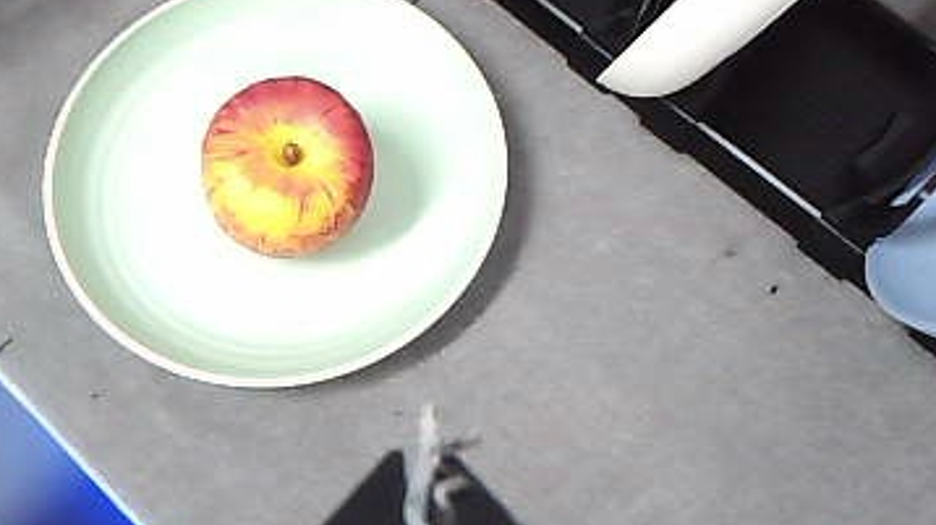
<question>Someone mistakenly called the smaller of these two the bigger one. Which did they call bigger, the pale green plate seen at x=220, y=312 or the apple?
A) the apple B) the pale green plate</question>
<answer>A</answer>
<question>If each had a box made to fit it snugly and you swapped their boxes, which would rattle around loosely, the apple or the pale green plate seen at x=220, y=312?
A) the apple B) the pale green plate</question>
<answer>A</answer>
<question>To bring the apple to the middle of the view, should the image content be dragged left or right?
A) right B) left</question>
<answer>A</answer>
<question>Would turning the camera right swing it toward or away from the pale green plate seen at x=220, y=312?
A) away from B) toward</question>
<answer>A</answer>
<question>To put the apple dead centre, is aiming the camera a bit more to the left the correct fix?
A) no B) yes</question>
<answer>B</answer>
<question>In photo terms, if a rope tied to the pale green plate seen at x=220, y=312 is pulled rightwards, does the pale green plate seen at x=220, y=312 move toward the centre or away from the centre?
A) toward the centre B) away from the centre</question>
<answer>A</answer>
